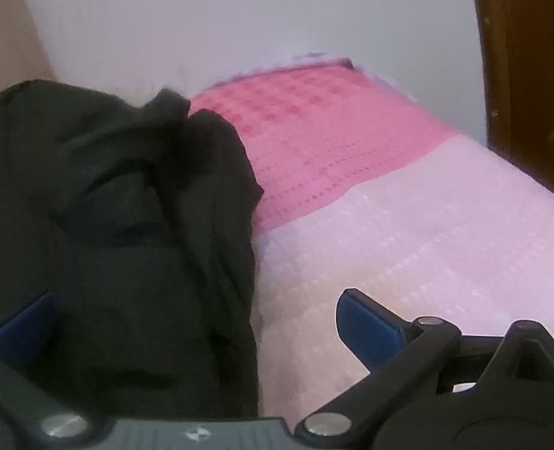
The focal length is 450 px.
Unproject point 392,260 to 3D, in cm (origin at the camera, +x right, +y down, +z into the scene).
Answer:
(6.1, 1.9, 23.2)

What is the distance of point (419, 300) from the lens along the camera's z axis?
0.21 meters

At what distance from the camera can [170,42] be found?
0.47 meters

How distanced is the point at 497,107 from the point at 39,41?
27.28 inches

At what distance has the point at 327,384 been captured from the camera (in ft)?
0.60

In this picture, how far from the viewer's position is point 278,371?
0.635ft

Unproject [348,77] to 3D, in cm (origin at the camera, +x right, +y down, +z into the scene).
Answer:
(7.9, -15.4, 45.6)

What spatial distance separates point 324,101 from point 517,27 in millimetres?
454

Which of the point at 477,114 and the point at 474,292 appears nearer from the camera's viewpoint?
the point at 474,292

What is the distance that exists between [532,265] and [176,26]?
0.43m

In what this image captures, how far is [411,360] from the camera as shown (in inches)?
3.15

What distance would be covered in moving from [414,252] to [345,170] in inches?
3.87

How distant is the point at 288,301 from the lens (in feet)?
0.75

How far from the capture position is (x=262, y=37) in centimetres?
50.4

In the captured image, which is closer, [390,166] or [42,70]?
[390,166]

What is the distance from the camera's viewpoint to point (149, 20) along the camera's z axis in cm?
45.2

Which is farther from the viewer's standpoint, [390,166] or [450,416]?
[390,166]
